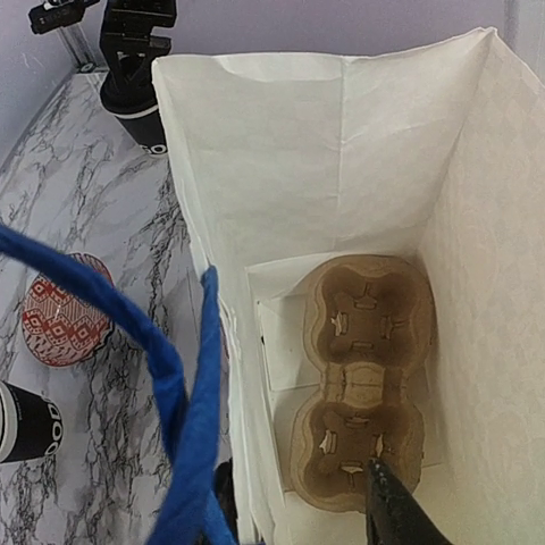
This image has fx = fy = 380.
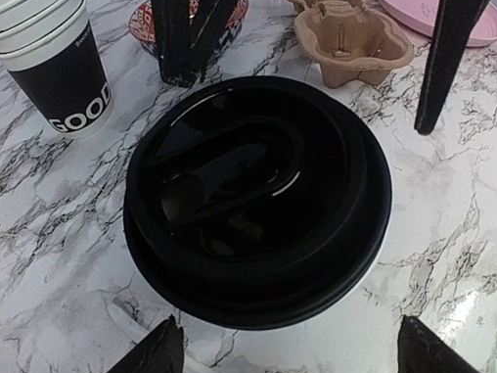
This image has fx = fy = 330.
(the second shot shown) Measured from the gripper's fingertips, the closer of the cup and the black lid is the black lid.
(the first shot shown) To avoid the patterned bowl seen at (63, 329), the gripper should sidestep right.
